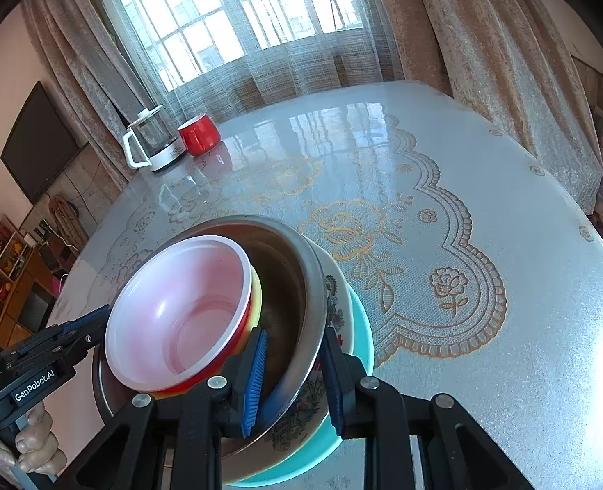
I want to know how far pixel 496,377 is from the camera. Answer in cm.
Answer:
11.6
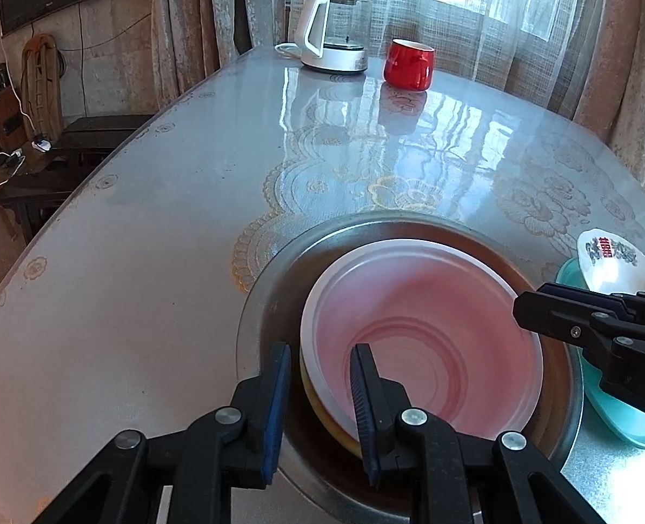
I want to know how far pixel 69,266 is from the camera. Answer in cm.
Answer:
20.9
